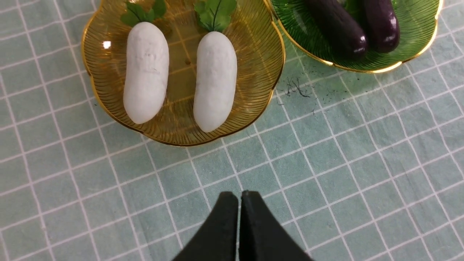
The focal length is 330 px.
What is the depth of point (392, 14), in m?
0.434
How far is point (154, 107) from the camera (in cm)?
38.6
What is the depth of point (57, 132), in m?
0.413
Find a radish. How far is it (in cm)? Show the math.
Position in the image: (216, 56)
Edge pixels: (197, 65), (236, 66)
Size in the image = sqrt((236 - 197)^2 + (66 - 65)^2) = 39 px
Physical size: about 4.8 cm
Depth = focal length * physical size / size in the image = 330 * 4.8 / 39 = 40.6 cm
